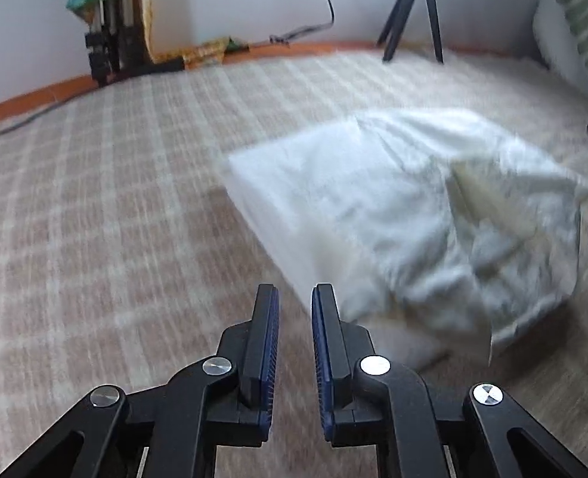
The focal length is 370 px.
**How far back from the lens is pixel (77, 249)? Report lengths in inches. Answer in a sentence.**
The depth of pixel (77, 249) is 9.3 inches.

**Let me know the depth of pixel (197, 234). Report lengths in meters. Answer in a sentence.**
The z-distance from the camera to pixel (197, 234) is 0.257 meters.

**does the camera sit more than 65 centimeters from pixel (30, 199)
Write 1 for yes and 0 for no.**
0

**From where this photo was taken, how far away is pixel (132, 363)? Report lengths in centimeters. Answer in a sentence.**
Along the camera's viewing axis, pixel (132, 363) is 18.7 centimeters out.

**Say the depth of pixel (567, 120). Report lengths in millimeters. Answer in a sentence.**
The distance between the lens and pixel (567, 120) is 487 millimeters.

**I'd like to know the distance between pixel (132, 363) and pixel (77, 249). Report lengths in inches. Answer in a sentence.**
From pixel (132, 363) to pixel (77, 249) it is 4.1 inches.

